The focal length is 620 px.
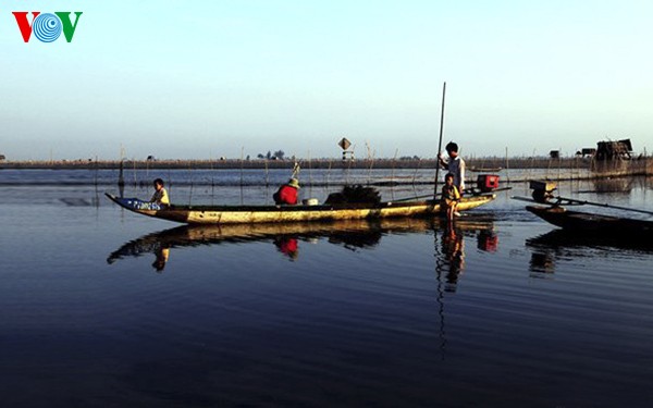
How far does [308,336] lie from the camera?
643 centimetres

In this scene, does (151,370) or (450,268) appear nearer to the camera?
(151,370)

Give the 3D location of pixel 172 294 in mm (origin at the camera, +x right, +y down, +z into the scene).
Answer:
(-2154, 1264, 8609)

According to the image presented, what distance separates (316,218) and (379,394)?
13.7 meters

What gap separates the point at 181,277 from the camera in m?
9.88

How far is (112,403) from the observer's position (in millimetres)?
4652

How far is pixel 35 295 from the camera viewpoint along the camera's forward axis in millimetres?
8453

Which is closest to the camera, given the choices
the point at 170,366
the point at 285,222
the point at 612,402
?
the point at 612,402

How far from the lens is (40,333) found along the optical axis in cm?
652

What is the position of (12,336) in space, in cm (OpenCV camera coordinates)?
(-326, 138, 639)

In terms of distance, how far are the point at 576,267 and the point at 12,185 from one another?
170 ft

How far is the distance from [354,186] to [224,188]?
26.0 m

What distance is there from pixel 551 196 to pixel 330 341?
1173cm

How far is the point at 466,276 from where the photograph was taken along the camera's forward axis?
31.9ft

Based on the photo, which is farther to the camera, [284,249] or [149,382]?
[284,249]

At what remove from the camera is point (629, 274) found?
388 inches

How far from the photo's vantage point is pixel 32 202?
95.6 feet

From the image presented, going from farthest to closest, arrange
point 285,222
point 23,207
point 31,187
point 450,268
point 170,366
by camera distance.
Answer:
point 31,187, point 23,207, point 285,222, point 450,268, point 170,366

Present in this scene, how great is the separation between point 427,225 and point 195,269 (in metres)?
9.10

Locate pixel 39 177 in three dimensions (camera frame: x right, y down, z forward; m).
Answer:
(-36.06, -3.28, 77.38)

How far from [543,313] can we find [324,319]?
2.60 metres

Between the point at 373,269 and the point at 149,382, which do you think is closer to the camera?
the point at 149,382

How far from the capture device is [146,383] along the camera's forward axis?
506 centimetres
